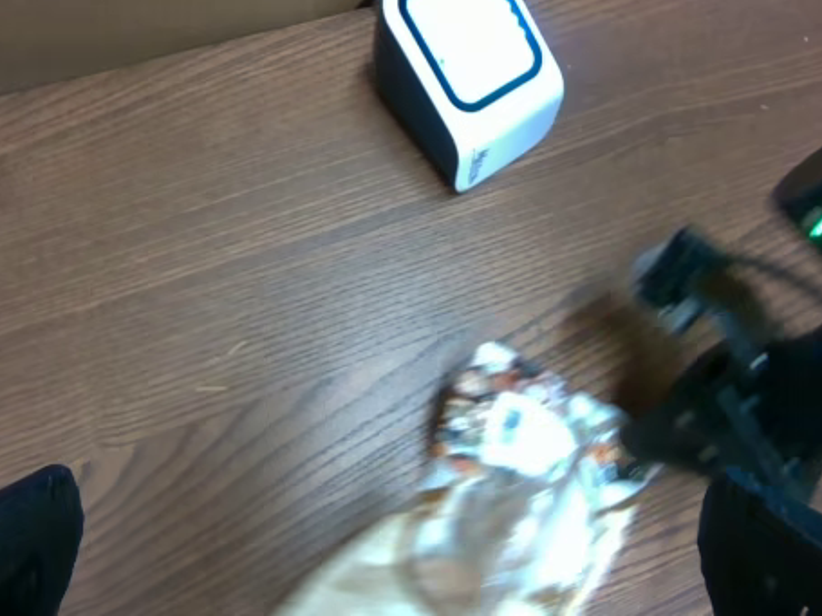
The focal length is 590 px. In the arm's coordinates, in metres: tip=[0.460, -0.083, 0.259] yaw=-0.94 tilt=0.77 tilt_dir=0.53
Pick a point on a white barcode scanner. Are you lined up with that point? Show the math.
White barcode scanner: pixel (470, 82)
Where the gripper would land if it went straight down: (336, 486)
Error right in the image ≈ 0.071 m
Error up in the image ≈ 0.231 m
Image right, in the arm's axes = (cos(yaw), sin(yaw)) = (cos(-0.94), sin(-0.94)) = (0.590, -0.808)
Image up, in the arm's axes = (-sin(yaw), cos(yaw)) = (0.808, 0.590)
Move = error right × image right + error up × image up = 0.071 × (0.590, -0.808) + 0.231 × (0.808, 0.590) = (0.229, 0.079) m
Target = tip + move = (0.460, -0.083) + (0.229, 0.079) = (0.689, -0.004) m
Length of the move = √(0.229² + 0.079²) = 0.242 m
Lined up (within 0.02 m)? 0.242 ≥ 0.02, so no
